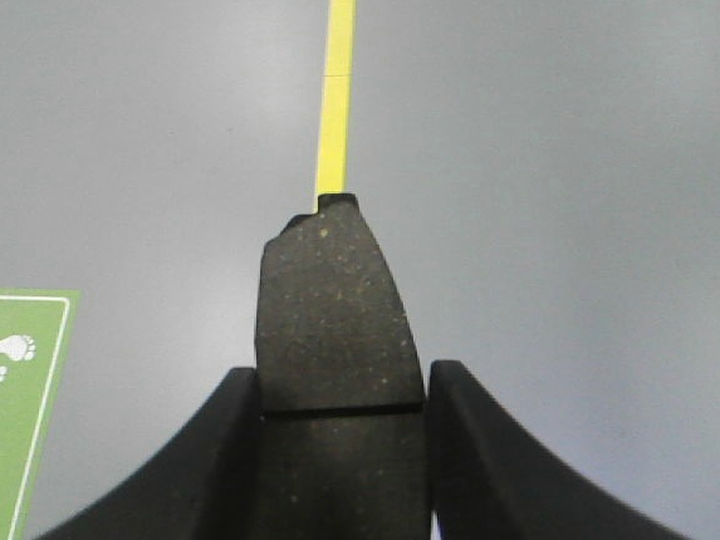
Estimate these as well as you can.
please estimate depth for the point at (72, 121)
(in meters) about 1.297 m
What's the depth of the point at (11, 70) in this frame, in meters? about 1.342 m
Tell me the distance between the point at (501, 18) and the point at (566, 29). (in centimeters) about 13.8 cm
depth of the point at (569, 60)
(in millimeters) about 1299 mm
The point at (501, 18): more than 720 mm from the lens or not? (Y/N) Y
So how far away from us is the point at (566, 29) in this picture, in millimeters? about 1329 mm
